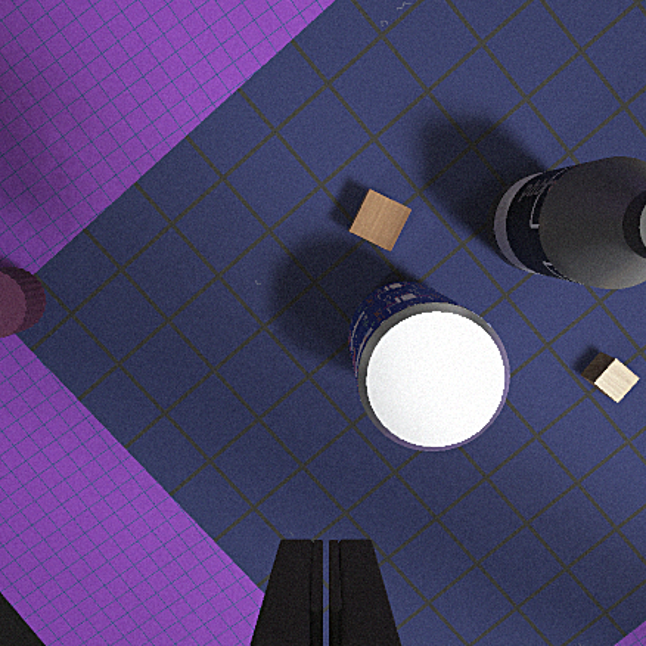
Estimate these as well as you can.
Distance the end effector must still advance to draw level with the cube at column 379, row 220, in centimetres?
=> 25.2 cm
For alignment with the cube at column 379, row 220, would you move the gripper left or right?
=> right
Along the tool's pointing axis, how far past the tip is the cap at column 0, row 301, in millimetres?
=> 255 mm
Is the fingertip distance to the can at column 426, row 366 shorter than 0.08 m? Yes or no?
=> no
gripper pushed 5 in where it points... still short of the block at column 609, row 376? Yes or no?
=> yes
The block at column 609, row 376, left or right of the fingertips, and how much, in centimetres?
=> right 18.1 cm
